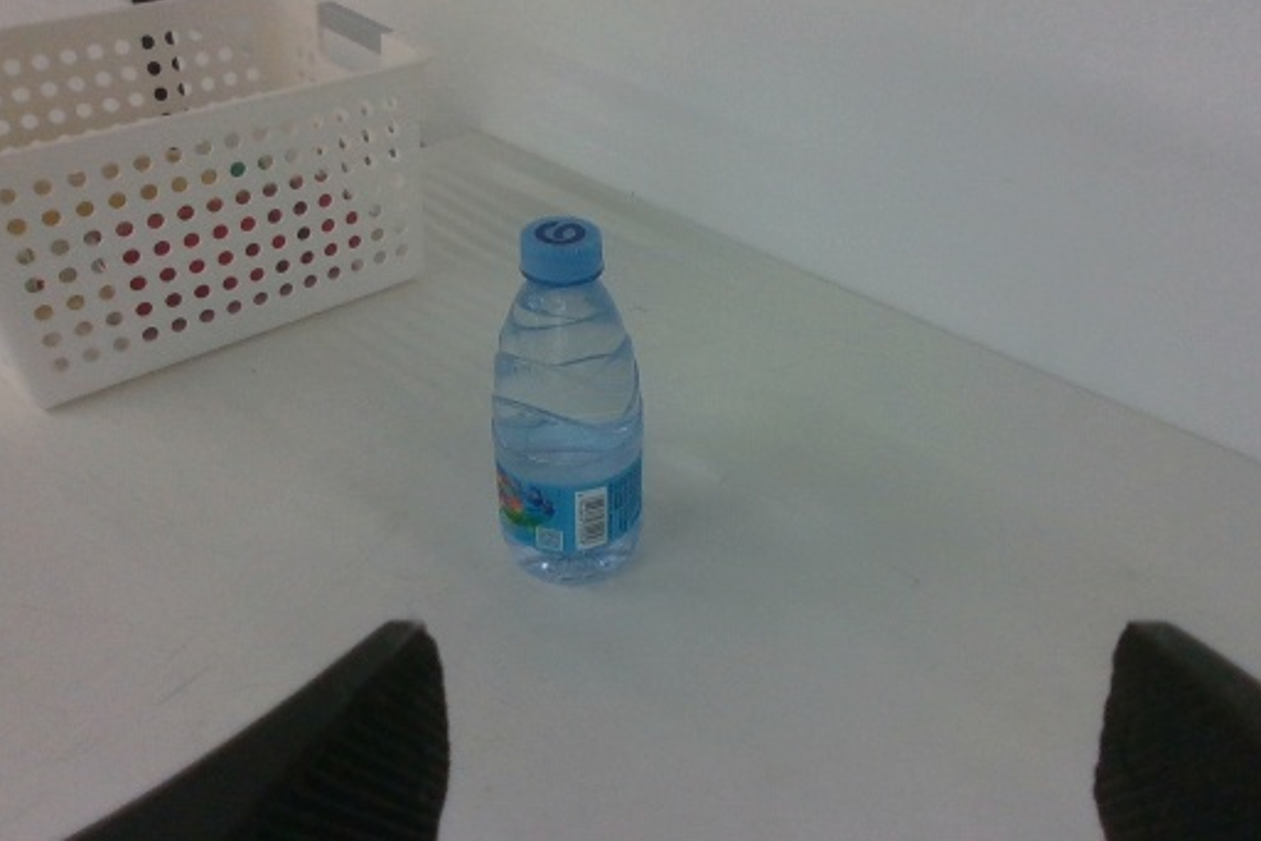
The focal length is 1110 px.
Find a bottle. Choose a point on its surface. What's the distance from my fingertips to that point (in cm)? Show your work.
Where the fingertips would meet: at (783, 694), depth ≈ 11.9 cm
Bottle: at (566, 377), depth ≈ 44.0 cm
Ahead = object depth - fingertip depth = 44.0 - 11.9 = 32.1 cm
Right of the fingertips ≈ -6.8 cm
Down from the fingertips ≈ -4.0 cm
Total distance = √(ahead² + right² + down²) = √(32.1² + (-6.8)² + (-4.0)²) = 33.1 cm
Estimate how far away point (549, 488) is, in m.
0.459
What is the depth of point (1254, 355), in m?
0.600
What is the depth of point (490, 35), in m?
0.879
